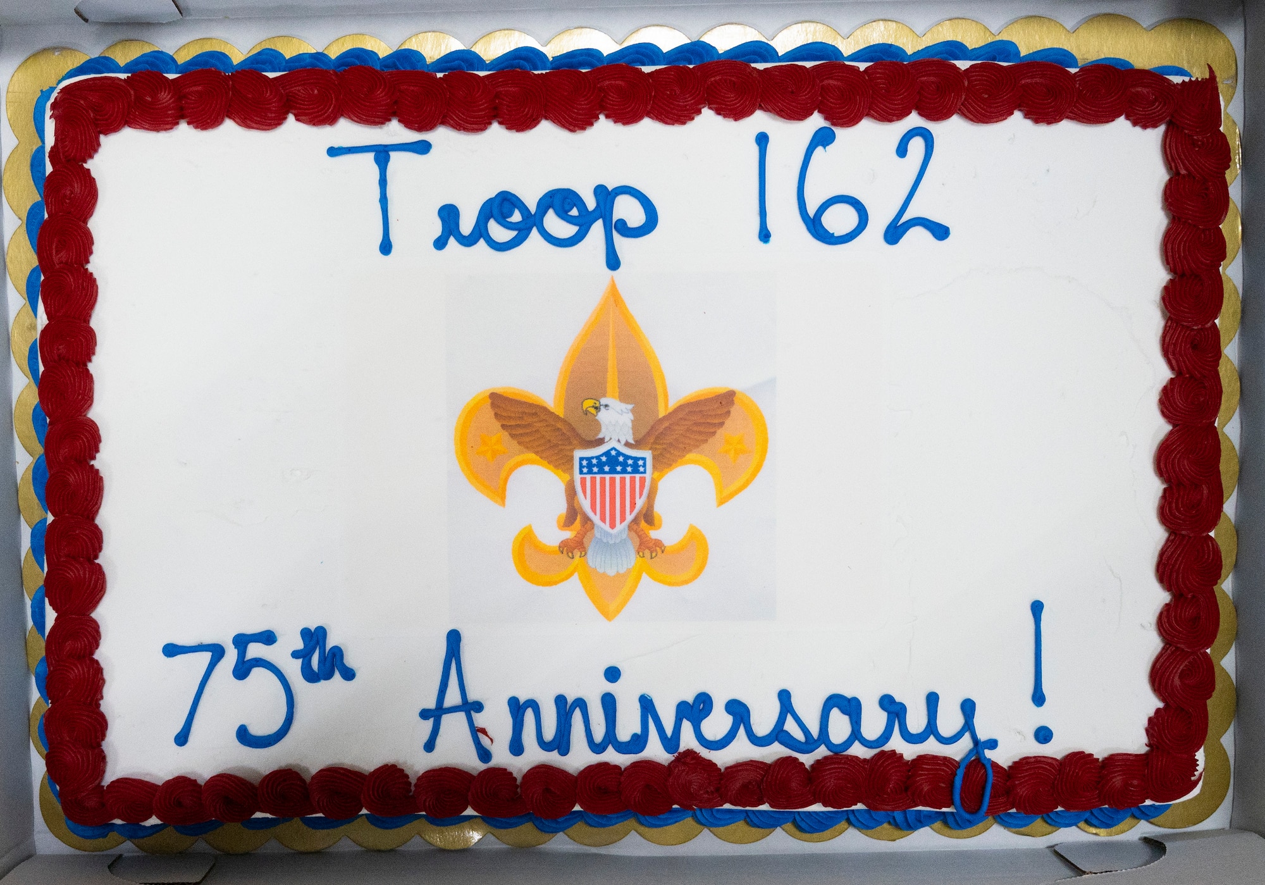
Prompt: Need the red icing border located at (577,112)'s length.
Response: 43.8 cm.

Prompt: what depth is the red icing border located at (577,112) at
Response: 30.6 cm.

